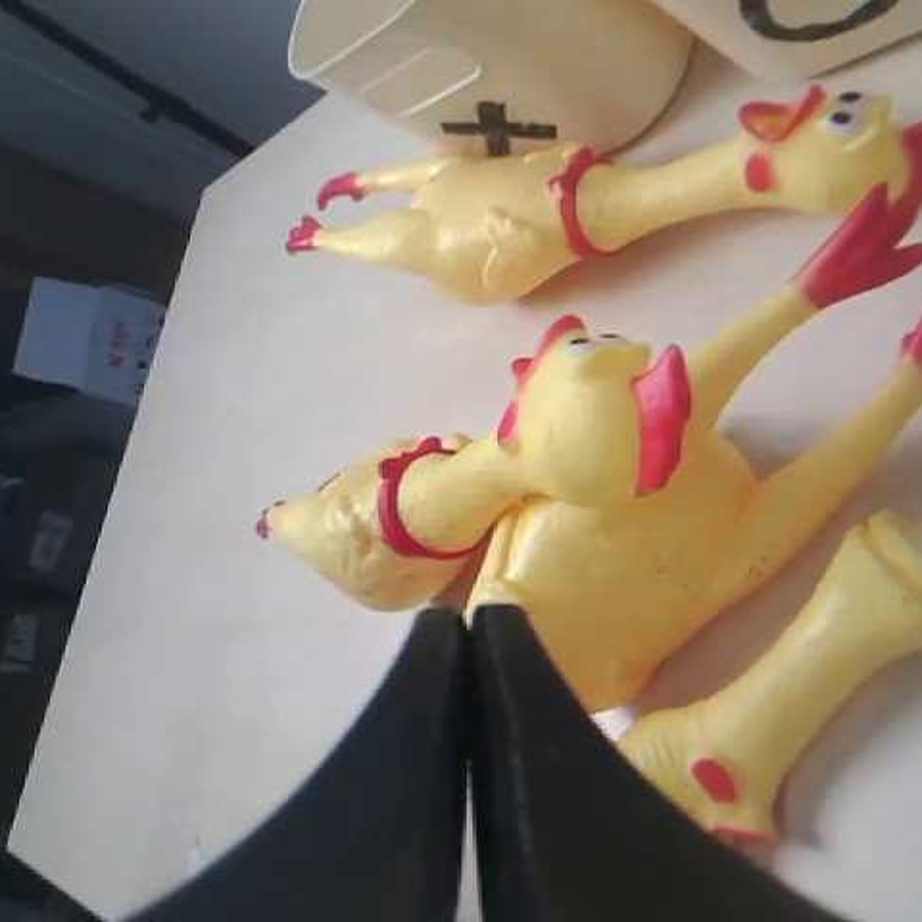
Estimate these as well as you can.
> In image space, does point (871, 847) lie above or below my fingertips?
below
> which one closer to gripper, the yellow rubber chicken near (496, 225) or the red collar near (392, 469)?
the red collar
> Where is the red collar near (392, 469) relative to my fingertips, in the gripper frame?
left by 1.1 inches / down by 3.2 inches / forward by 10.0 inches
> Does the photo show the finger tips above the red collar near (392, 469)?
no
